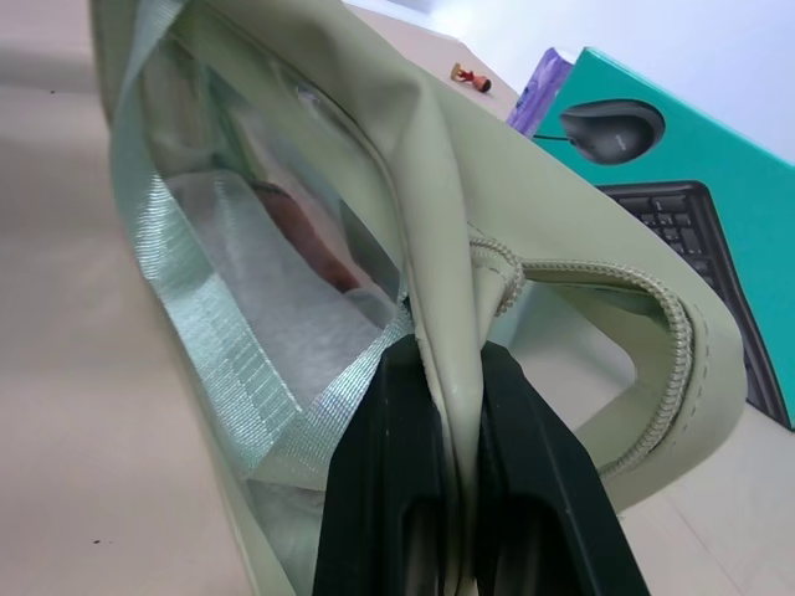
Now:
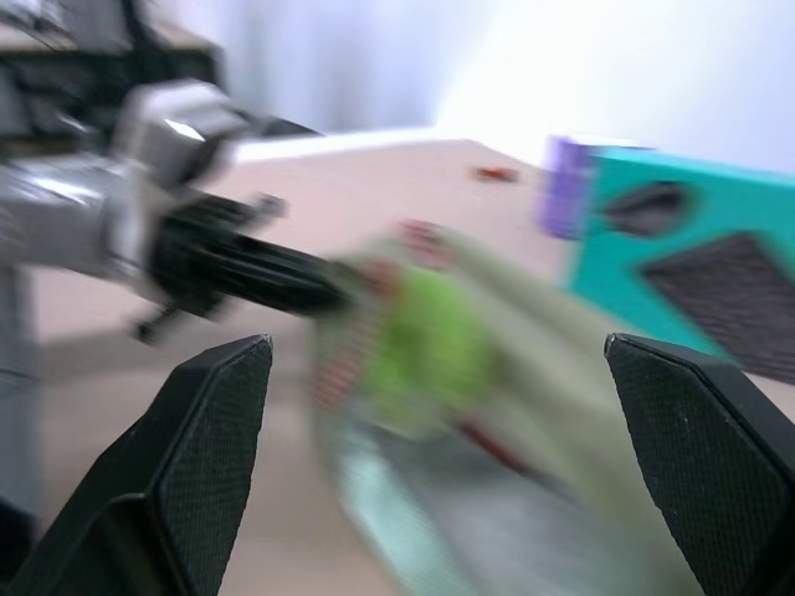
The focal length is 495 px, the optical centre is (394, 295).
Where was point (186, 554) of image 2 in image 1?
on the gripper
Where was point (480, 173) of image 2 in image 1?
[456, 70]
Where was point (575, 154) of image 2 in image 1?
[555, 69]
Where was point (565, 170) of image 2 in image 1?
[538, 85]
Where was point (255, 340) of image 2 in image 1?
on the gripper
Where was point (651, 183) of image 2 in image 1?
[621, 98]
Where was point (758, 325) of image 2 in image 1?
hidden
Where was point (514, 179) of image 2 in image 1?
[487, 90]
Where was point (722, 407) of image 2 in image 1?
on the gripper
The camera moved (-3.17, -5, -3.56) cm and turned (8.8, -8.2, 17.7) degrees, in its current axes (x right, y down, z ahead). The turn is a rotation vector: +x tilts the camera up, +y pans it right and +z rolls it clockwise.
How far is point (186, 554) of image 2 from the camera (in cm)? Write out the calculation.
In image 1: it moves with the camera, so can't triangulate
Depth by eye ≈ 6.2 cm
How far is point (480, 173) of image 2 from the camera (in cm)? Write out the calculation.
In image 1: (456, 70)
Lens distortion: small
With the camera's turn undone = (456, 70) rotated by (-8.8, 8.2, -17.7) degrees = (465, 134)
Parallax in y = 134 − 173 = -39 px
Pixels from centre = 134 − 295 = -161 px
Depth = (focal length × move down − pixels from centre × move ahead) / parallax = (495 × (-5) − (-161) × (-3.56)) / (-39) = (-2475 − 573.16) / (-39) = -3048.16 / (-39) = 78.2 cm
